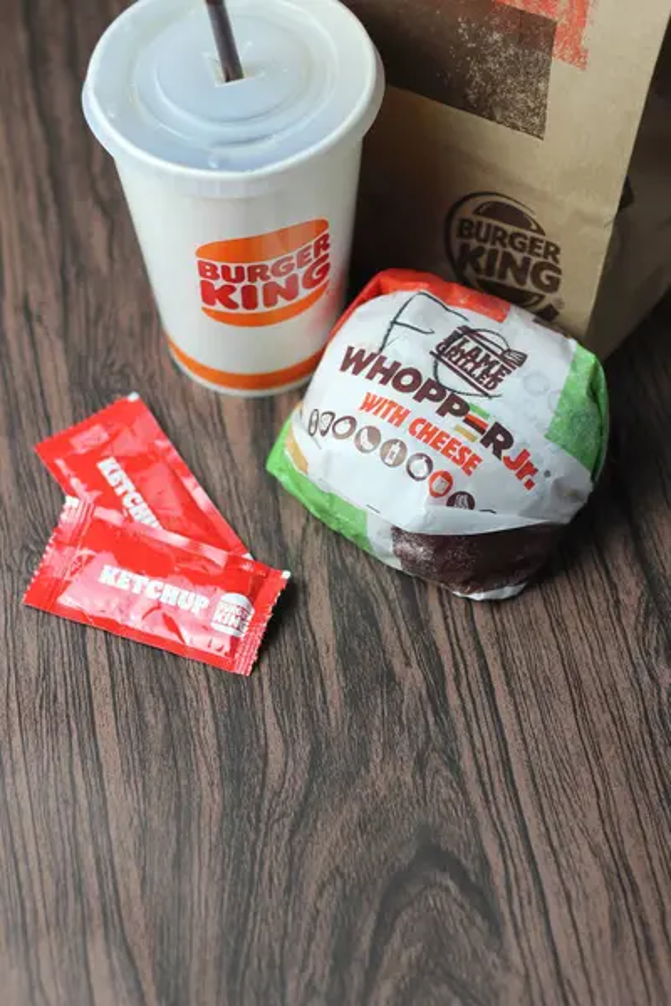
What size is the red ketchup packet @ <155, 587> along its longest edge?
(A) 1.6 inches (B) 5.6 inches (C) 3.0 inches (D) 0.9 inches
C
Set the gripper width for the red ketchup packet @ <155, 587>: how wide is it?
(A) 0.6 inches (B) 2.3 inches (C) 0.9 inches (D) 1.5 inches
D
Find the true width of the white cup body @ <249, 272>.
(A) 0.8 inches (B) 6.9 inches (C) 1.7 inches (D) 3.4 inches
D
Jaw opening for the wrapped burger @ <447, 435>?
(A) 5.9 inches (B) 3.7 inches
B
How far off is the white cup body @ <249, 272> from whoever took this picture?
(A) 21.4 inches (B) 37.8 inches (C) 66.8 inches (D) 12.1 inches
A
